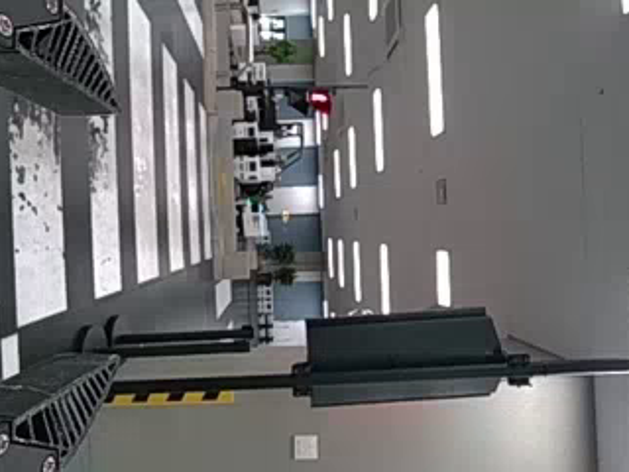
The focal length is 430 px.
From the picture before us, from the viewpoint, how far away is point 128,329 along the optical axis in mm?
2777

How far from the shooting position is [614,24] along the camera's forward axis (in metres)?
2.154

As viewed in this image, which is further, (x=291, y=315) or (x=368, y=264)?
(x=291, y=315)

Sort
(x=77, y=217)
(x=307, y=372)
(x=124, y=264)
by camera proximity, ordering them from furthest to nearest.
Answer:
(x=124, y=264)
(x=77, y=217)
(x=307, y=372)

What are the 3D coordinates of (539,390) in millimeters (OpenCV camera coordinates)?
(1170, 811, 2342)

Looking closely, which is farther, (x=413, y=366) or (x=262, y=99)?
(x=262, y=99)

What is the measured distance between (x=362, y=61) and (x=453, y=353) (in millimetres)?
6743

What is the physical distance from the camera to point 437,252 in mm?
4506

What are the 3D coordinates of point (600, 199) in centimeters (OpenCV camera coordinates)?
(144.2, -18.5, 229.2)

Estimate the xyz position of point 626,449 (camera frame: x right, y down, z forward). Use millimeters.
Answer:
(1493, 1032, 2201)

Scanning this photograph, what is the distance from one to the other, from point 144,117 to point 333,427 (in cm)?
271.4

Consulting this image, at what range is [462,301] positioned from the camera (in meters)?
3.972

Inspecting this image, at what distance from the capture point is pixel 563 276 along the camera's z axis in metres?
2.603

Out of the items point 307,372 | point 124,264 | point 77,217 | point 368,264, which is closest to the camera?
point 307,372

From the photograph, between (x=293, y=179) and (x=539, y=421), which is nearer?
(x=539, y=421)

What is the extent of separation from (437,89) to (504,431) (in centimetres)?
317.3

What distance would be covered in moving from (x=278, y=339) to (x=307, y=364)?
12.431m

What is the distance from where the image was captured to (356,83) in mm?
7995

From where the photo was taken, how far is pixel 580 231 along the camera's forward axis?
2.440 m

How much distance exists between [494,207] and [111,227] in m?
2.752

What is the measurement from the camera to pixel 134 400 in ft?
6.824

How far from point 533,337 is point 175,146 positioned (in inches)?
141.54

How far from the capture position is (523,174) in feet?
9.663
